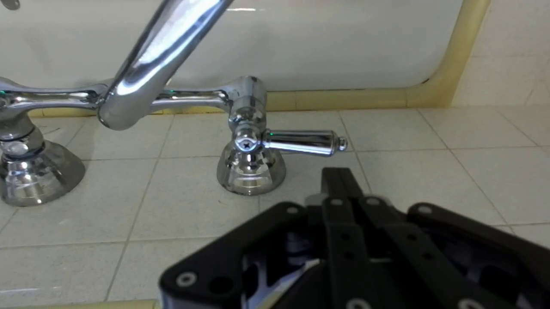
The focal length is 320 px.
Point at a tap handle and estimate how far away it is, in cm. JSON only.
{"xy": [319, 143], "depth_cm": 22.1}
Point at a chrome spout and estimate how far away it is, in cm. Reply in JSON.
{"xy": [184, 18], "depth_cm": 16.5}
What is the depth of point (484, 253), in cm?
10.1
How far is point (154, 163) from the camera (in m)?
0.34
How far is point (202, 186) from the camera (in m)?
0.31
